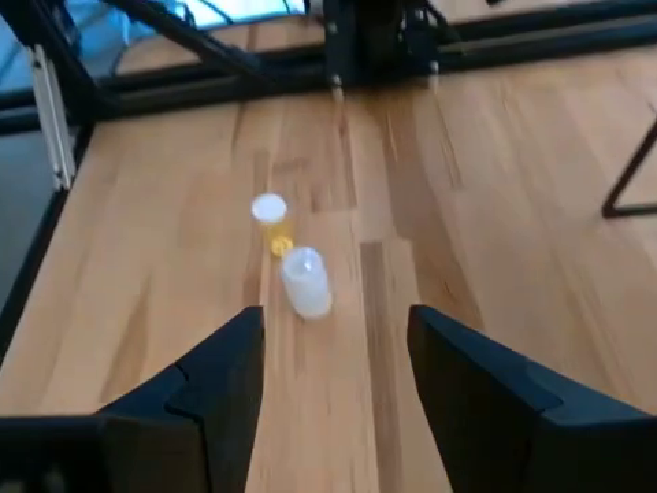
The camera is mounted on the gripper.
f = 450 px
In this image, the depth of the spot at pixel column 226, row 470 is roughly 3 inches.
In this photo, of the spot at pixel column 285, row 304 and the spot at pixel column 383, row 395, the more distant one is the spot at pixel column 285, row 304.
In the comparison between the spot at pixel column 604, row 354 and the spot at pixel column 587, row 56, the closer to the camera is the spot at pixel column 604, row 354.
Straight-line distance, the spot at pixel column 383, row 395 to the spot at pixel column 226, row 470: 10 inches.
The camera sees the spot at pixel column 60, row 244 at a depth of 17 inches.
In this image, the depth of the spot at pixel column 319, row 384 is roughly 13 inches.
